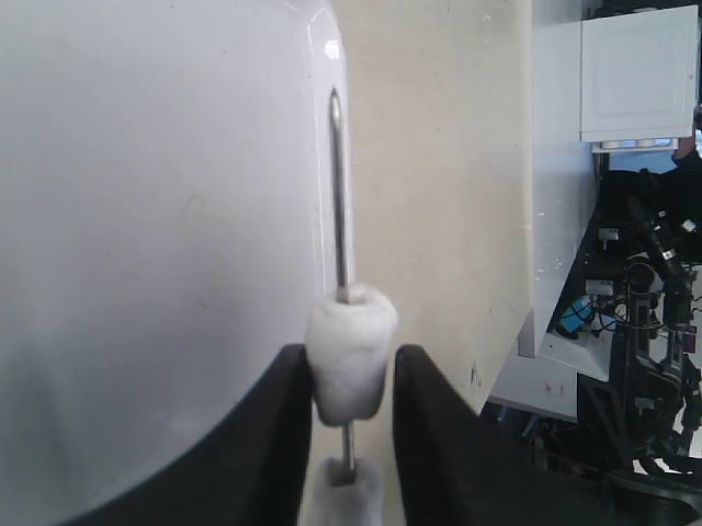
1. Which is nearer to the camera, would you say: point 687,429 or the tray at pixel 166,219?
The tray at pixel 166,219
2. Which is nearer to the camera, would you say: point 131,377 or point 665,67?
Point 131,377
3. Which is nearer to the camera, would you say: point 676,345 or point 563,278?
Point 563,278
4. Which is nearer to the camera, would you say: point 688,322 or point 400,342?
Point 400,342
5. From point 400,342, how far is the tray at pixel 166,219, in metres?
About 0.22 metres
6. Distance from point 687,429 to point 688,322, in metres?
About 0.65 metres
